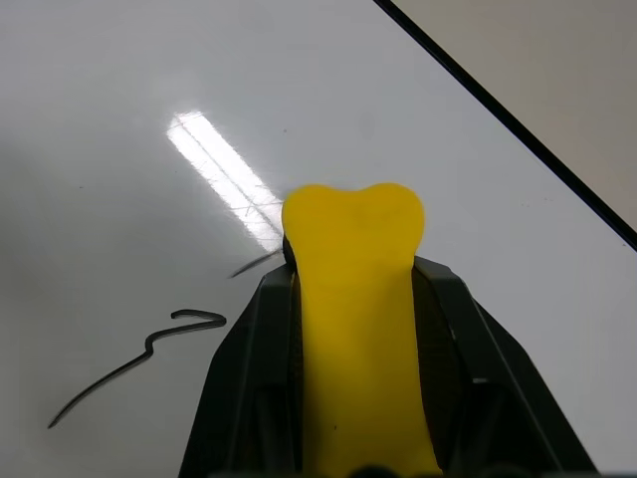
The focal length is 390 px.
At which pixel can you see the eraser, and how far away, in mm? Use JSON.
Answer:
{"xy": [353, 330], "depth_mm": 85}

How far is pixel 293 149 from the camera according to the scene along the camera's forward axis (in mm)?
120

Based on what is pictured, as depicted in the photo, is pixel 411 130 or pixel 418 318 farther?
pixel 411 130

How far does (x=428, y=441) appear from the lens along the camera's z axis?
0.255 feet

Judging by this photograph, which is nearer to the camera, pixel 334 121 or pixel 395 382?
pixel 395 382

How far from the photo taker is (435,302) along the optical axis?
2.93 inches

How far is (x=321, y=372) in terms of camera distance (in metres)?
0.08

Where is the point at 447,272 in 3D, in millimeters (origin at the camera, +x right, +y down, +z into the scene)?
(29, 7, 85)

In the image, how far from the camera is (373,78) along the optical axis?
0.13 meters

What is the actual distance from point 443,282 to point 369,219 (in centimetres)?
2.5

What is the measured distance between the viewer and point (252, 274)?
0.11 m

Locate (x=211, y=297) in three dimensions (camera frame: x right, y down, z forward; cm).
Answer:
(-2.8, 1.6, 10.6)

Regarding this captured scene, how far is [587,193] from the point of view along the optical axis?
0.398ft

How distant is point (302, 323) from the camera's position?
0.276 feet

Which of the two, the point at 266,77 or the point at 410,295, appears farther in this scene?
the point at 266,77

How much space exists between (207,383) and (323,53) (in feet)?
0.36

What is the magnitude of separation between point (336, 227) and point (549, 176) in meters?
0.07

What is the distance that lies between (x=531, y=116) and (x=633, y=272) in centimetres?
5.7
